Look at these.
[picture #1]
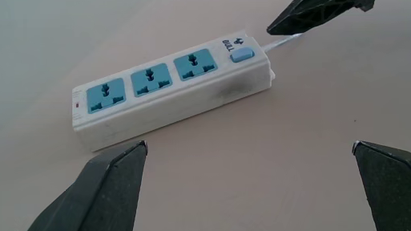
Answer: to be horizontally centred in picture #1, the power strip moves right.
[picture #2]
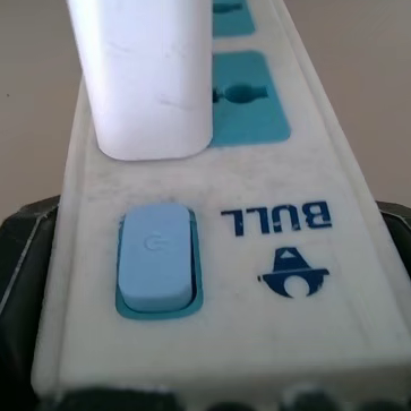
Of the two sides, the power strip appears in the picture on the right.
